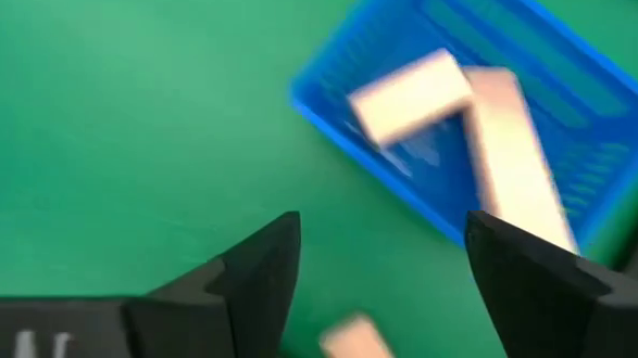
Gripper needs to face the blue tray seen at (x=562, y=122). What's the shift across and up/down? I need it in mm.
Jog 115 mm to the right and 8 mm up.
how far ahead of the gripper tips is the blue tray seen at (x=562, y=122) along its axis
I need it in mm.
I'd say 102 mm.
